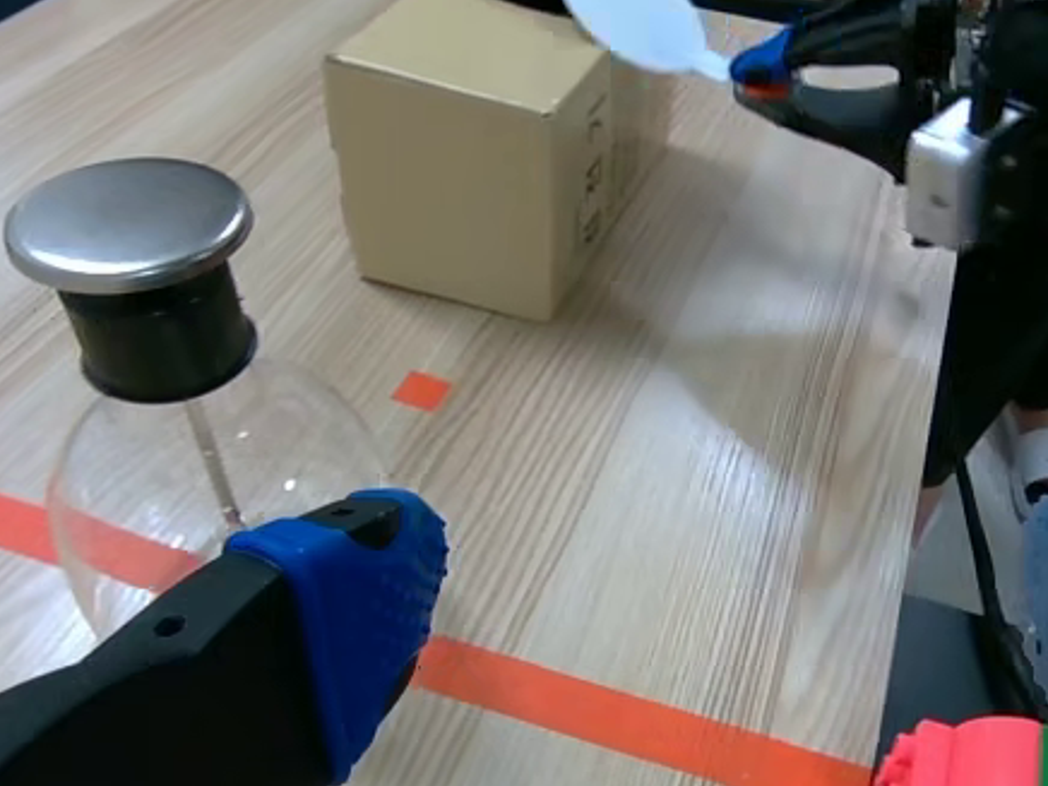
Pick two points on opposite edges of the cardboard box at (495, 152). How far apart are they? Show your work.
True span ≈ 12.9 cm
Endpoints: (379, 15), (586, 259)
Span in the image = √((586 − 379)² + (259 − 15)²) = 320 px
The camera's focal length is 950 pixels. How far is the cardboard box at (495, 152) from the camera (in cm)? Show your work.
Depth = focal length × true span / span in the image = 950 × 12.9 / 320 = 38.3 cm
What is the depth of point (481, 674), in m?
0.309
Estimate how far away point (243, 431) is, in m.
0.240
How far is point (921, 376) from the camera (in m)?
0.421
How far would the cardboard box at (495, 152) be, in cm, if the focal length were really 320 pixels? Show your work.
Depth = focal length × true span / span in the image = 320 × 12.9 / 320 = 12.9 cm
